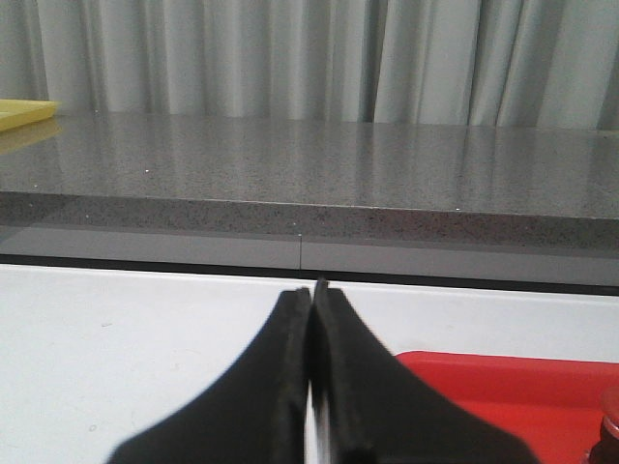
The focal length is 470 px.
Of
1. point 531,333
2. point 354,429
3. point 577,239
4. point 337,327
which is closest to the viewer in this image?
point 354,429

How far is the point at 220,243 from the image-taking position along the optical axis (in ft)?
1.888

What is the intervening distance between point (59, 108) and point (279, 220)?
85.0 centimetres

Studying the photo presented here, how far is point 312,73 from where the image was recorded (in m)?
1.125

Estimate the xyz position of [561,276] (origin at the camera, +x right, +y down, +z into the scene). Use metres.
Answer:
(0.294, 0.078, 0.560)

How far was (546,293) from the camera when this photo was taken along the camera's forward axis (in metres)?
0.560

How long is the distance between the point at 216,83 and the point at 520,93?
712 millimetres

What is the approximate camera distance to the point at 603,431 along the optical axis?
0.278 metres

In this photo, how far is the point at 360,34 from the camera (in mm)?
1072

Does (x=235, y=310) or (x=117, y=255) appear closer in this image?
(x=235, y=310)

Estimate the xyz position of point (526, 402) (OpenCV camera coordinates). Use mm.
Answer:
(172, 153, 381)

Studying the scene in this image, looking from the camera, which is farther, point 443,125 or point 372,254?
point 443,125

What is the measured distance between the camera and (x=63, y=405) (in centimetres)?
37.4

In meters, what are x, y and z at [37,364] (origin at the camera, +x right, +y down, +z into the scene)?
(-0.239, 0.135, 0.419)

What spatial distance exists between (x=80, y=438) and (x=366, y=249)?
0.342 m

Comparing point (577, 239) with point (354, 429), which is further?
point (577, 239)

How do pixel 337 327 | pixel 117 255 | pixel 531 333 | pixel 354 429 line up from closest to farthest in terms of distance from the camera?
pixel 354 429
pixel 337 327
pixel 531 333
pixel 117 255

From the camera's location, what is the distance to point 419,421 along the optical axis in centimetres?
6.5

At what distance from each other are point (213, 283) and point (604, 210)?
45.8 cm

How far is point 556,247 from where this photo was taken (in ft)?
1.758

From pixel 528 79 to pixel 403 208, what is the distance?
0.746 metres

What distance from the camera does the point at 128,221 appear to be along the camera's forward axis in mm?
568

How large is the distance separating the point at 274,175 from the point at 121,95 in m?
0.658
